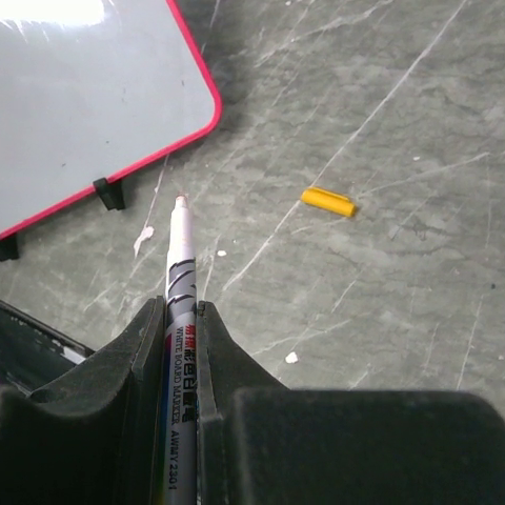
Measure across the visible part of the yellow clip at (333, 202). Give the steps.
Real size ≈ 4.2 cm
Endpoints: (303, 192), (354, 209)
Size in pixels = √((354 - 303)² + (209 - 192)²) = 54 px
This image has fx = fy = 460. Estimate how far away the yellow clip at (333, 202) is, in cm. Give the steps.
Depth = focal length × real size / size in pixels = 460 × 4.2 / 54 = 35.8 cm
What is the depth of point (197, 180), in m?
0.421
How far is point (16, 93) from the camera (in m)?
0.410
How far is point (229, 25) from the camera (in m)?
0.421
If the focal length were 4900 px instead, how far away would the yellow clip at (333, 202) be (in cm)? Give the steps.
Depth = focal length × real size / size in pixels = 4900 × 4.2 / 54 = 381.1 cm
